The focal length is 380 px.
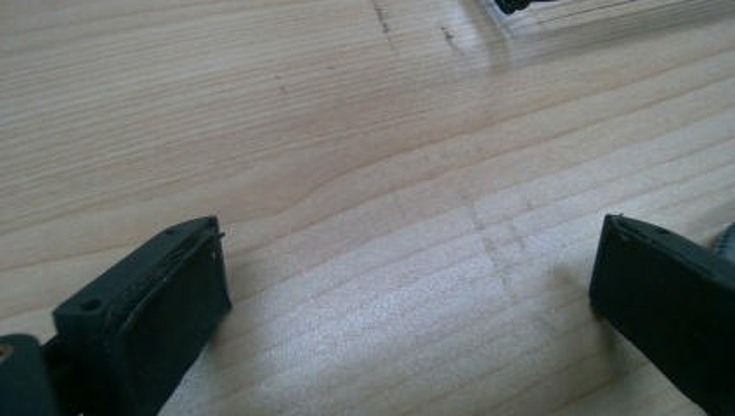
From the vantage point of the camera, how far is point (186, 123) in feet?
0.426

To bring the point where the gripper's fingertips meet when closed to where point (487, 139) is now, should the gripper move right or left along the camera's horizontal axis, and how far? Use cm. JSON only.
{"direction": "right", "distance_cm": 3.1}

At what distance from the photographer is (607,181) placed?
0.391 feet

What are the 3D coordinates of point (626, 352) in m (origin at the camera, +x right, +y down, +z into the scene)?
(0.061, 0.034, 0.088)

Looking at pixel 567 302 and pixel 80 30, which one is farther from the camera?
pixel 80 30

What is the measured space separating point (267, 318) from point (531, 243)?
0.078 metres

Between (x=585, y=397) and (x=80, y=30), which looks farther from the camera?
(x=80, y=30)

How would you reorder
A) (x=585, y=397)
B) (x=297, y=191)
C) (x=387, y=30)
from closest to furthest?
1. (x=585, y=397)
2. (x=297, y=191)
3. (x=387, y=30)

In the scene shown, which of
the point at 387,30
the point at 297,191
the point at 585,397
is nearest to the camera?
the point at 585,397

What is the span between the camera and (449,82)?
137mm

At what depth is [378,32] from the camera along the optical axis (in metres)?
0.149

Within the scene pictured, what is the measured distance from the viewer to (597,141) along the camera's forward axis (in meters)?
0.125

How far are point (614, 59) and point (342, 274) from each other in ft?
0.423

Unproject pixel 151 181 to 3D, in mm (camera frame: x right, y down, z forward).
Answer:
(-69, -9, 119)

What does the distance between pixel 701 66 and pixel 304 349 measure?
0.170 m

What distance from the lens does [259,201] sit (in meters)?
0.116

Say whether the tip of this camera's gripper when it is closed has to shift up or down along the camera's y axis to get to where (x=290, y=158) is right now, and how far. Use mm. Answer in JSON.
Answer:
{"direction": "up", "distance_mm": 24}

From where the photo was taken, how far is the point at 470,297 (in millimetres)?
104

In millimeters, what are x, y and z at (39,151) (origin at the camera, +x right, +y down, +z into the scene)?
(-109, -19, 124)

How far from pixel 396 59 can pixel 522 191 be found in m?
0.068

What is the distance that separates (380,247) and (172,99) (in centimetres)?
9.2

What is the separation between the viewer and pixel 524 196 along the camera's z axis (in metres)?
0.117

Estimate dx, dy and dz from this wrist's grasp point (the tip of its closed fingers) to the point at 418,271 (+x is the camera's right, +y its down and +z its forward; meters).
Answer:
(0.005, 0.011, -0.006)

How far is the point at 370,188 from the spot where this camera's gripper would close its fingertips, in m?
0.017

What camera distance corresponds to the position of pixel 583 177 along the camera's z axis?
0.120m

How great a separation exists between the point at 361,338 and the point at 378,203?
1.57 inches
